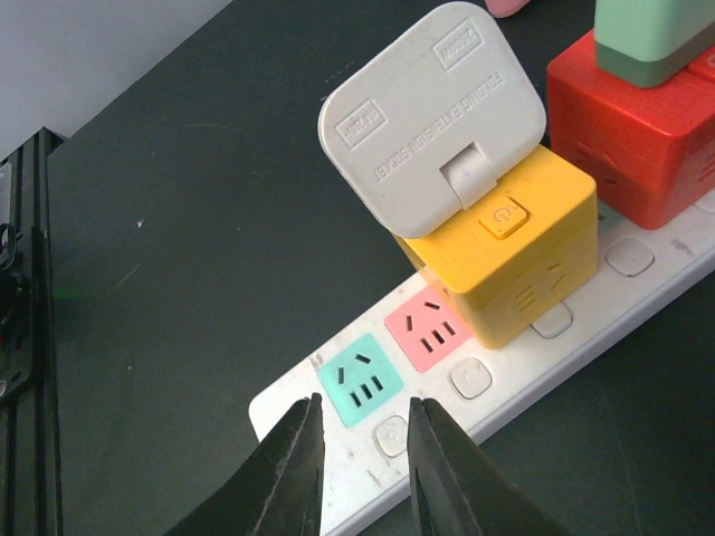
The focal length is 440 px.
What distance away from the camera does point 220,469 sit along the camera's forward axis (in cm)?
25.0

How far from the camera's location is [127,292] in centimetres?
36.0

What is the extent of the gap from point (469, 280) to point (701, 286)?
127 millimetres

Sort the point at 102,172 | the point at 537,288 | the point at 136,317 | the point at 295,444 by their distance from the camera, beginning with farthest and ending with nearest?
the point at 102,172, the point at 136,317, the point at 537,288, the point at 295,444

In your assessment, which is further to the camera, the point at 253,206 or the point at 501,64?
the point at 253,206

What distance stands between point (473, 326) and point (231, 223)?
0.232 m

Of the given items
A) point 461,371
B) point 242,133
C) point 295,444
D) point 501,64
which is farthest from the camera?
point 242,133

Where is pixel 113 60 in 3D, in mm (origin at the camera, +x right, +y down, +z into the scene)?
(-321, -280, 580)

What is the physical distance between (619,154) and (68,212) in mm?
504

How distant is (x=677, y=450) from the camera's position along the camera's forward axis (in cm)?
17.0

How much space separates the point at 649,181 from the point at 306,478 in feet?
0.513

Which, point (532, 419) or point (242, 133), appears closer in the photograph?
point (532, 419)

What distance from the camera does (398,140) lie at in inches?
5.36

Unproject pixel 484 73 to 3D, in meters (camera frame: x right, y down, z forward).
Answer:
(0.041, -0.061, 0.134)

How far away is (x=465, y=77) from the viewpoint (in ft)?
0.439

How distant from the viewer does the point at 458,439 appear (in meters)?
0.073

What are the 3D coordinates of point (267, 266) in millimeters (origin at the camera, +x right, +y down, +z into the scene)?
(-60, -2, 306)

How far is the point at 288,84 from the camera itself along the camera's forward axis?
1.299 feet

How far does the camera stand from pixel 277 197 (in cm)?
33.4

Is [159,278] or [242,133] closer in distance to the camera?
[159,278]

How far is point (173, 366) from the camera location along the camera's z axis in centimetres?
30.1

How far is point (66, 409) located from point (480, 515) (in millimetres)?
368

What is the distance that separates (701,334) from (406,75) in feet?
0.543
